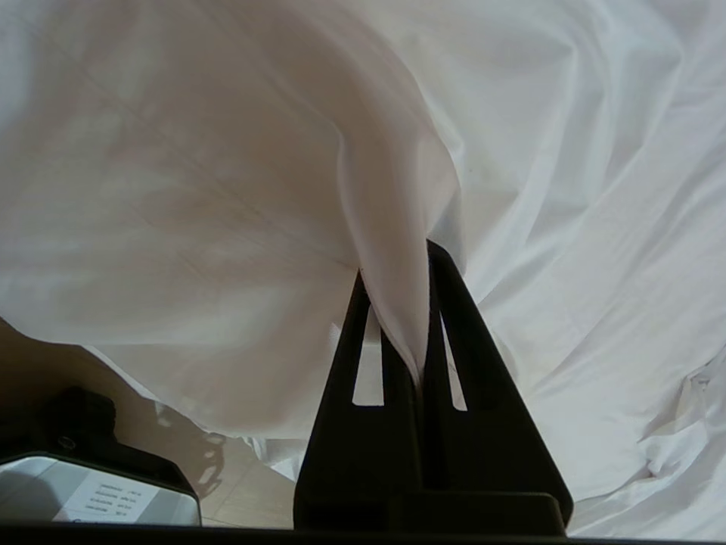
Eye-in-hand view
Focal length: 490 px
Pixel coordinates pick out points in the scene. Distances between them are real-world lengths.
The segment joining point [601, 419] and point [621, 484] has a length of 23 cm.
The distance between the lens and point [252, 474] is 104 cm.
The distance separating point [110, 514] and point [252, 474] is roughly 48 cm.
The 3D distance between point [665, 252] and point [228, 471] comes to 89 cm.
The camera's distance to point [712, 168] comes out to 47 cm.
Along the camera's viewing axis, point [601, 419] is 53 cm out.
